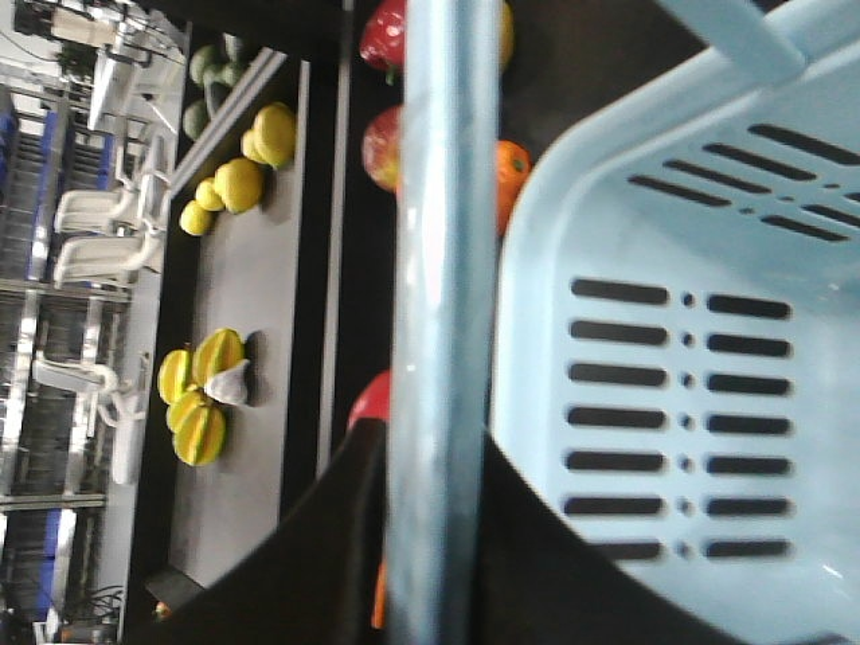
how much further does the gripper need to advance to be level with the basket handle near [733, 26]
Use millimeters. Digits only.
59
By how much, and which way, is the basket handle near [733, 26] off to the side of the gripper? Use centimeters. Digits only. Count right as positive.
+7.2
